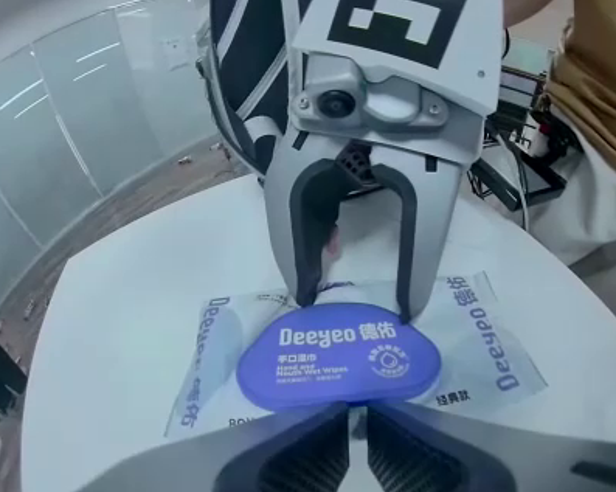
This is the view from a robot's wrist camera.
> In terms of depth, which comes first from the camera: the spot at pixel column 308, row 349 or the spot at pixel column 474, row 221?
The spot at pixel column 308, row 349.
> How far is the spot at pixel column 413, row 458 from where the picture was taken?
Approx. 5.3 cm.
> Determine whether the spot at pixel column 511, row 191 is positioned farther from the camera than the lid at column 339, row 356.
Yes.
